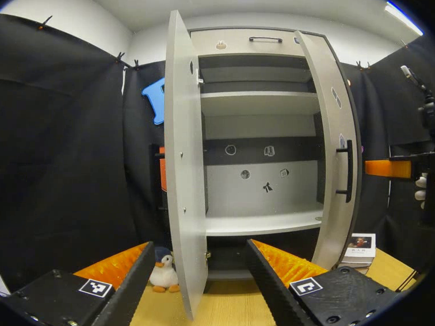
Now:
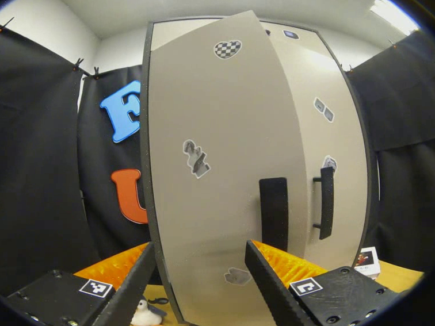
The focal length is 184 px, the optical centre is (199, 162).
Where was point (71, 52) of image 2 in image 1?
[109, 45]
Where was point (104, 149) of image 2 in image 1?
[145, 130]
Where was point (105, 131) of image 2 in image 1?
[146, 115]
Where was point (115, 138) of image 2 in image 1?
[156, 121]
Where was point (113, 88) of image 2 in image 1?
[153, 78]
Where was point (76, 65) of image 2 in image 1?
[118, 58]
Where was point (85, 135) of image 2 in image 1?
[129, 118]
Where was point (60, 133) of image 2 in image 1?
[107, 116]
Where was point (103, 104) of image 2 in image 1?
[144, 92]
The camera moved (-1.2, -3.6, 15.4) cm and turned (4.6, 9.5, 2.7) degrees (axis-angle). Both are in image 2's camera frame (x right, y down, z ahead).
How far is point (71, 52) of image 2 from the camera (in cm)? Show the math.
In image 1: (109, 45)
Lens distortion: too large to triangulate
Depth ≈ 104.6 cm
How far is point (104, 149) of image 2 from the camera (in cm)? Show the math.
In image 1: (145, 130)
Lens distortion: too large to triangulate
Depth ≈ 88.7 cm
